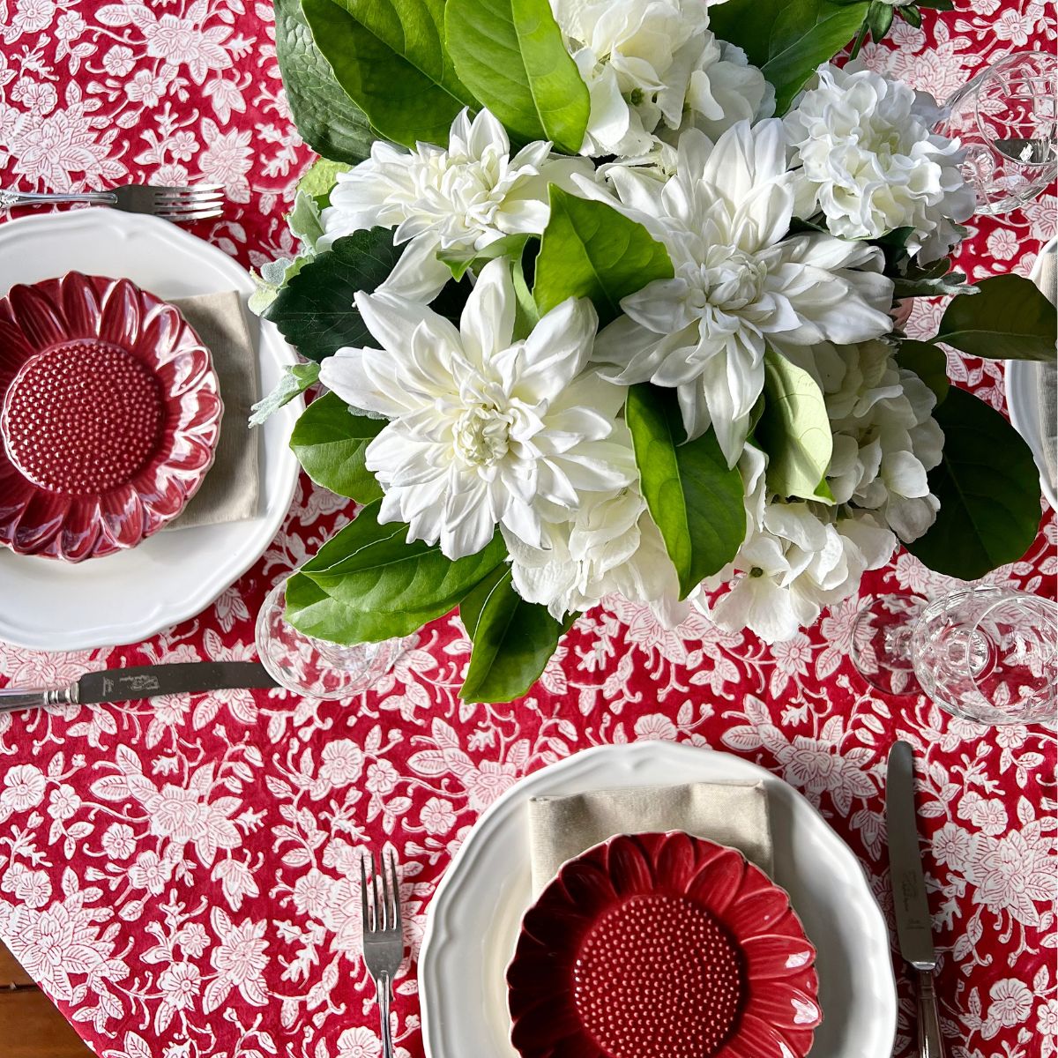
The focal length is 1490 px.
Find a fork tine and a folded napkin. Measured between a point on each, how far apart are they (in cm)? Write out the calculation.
Fork tine: at (396, 890), depth ≈ 94.9 cm
Folded napkin: at (647, 815), depth ≈ 93.7 cm
Difference across the image ≈ 16.7 cm
Depth difference = 94.9 - 93.7 = 1.2 cm
Total distance = √(difference across the image² + depth difference²) = √(16.7² + 1.2²) = 16.7 cm
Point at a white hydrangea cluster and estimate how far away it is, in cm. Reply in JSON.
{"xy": [878, 160], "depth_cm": 60.2}
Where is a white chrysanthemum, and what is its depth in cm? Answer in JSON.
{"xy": [733, 279], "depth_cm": 58.8}
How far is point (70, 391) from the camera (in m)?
0.969
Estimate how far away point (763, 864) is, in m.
0.921
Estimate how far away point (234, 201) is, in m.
1.016
